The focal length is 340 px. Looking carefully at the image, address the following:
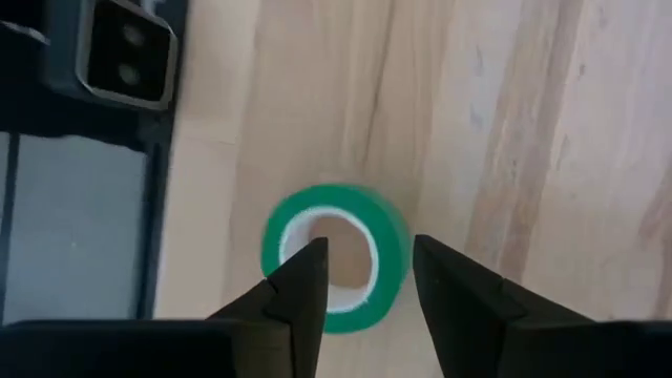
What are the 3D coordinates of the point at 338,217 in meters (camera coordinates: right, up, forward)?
(0.001, -0.012, 0.156)

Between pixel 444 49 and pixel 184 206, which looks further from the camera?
pixel 184 206

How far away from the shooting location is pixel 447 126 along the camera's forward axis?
0.456 feet

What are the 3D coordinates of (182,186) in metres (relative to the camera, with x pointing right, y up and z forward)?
(-0.085, 0.002, 0.184)

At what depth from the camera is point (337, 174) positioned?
155 millimetres

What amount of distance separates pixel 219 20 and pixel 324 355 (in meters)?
0.175

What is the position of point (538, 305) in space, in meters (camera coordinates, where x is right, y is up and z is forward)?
(0.037, -0.021, 0.062)

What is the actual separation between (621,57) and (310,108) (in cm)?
12.0

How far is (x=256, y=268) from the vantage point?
171mm

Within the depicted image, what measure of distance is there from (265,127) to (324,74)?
0.128ft

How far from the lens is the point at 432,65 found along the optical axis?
0.140 meters

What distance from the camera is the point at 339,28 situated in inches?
5.99

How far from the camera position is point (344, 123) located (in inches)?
6.03

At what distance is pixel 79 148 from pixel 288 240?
165 millimetres

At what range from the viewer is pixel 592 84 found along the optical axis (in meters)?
0.122

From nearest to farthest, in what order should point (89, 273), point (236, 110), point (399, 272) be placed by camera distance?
point (399, 272), point (236, 110), point (89, 273)

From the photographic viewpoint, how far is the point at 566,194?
126 mm

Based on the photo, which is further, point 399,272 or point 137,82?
point 137,82

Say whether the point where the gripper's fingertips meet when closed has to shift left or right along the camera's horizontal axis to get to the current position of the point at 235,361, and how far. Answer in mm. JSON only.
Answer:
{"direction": "left", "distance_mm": 21}

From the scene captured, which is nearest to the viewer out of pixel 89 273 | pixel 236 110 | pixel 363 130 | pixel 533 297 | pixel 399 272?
pixel 533 297

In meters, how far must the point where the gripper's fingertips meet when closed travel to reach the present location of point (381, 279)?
0.023

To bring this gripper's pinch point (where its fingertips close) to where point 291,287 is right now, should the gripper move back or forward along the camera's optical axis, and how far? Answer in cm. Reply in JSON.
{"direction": "back", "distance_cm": 4.0}

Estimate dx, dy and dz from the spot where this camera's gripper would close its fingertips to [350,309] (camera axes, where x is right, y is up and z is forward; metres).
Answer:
(-0.005, -0.027, 0.020)

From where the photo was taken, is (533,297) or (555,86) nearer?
(533,297)

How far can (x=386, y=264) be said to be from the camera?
0.125 meters

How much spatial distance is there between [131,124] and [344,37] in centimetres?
12.7

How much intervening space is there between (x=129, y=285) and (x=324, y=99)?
0.160 meters
